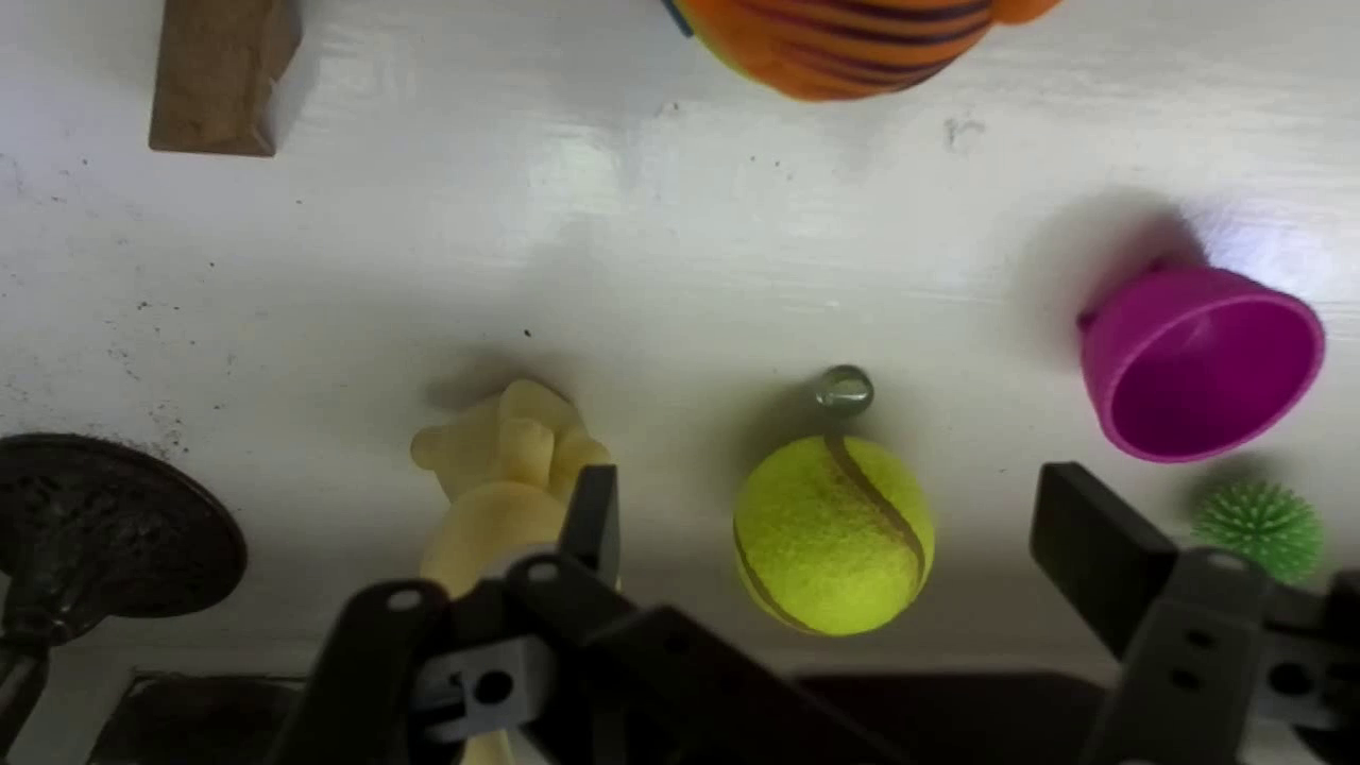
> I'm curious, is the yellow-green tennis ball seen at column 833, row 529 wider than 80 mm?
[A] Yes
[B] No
[B]
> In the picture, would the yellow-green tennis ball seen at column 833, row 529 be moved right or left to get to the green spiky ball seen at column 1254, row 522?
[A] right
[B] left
[A]
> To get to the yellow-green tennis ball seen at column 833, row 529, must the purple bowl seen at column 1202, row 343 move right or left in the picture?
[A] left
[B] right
[A]
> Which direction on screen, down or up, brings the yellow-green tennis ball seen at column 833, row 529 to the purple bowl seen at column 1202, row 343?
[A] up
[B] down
[A]
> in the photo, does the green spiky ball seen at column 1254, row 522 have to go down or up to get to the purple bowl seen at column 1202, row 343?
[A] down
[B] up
[B]
